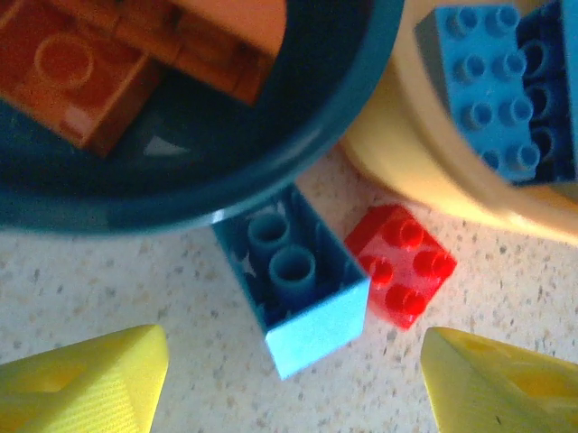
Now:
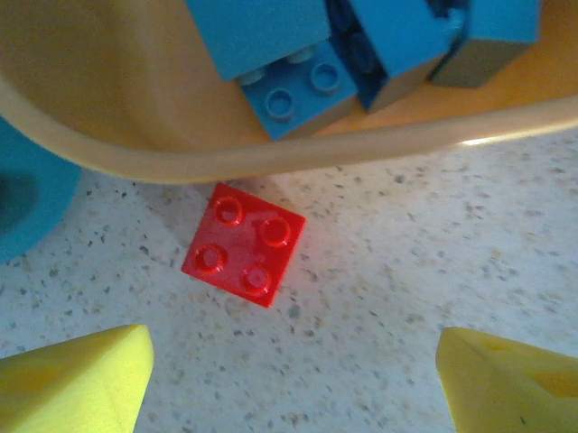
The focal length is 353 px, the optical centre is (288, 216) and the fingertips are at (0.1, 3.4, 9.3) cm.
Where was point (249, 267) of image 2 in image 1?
[407, 289]
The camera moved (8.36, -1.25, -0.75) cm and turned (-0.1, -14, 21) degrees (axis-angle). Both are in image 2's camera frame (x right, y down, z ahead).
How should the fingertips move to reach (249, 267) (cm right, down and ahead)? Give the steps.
In image 1: (407, 289)
Lens distortion: small
Corrected for the turn = (407, 289) rotated by (0.1, 14, -21) degrees = (534, 227)
Parallax in x = 534 - 249 = 285 px
Pixels from centre = 534 - 288 = 246 px
Depth = (focal length · move right - pixels from centre · move ahead) / parallax = (353 · 8.36 - 246 · (-0.75)) / 285 = (2951.08 - (-184.5)) / 285 = 3135.58 / 285 = 11.0 cm
Right of the camera = (x - centre x) · depth / focal length = (249 - 288) · 11.0 / 353 = -1.2 cm
Down from the camera = (y - centre y) · depth / focal length = (267 - 216) · 11.0 / 353 = 1.6 cm
From the fingertips = (right, down, depth) - fingertips = (-1.2, 1.6, 11.0) - (0.1, 3.4, 9.3) = (-1.3, -1.8, 1.7) cm
Is that point where the fingertips would close? no
